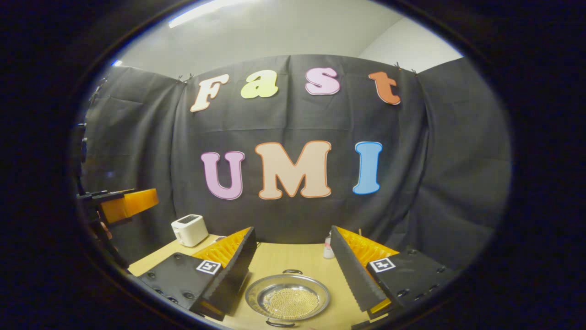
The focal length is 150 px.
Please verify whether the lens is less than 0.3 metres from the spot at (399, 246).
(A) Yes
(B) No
B
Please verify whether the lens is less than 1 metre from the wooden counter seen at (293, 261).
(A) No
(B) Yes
B
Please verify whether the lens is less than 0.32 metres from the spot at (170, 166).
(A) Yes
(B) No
B
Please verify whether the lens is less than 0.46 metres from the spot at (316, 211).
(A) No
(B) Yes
A
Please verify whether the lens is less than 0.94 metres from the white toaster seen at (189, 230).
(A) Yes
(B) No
A
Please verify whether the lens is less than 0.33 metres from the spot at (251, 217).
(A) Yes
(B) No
B
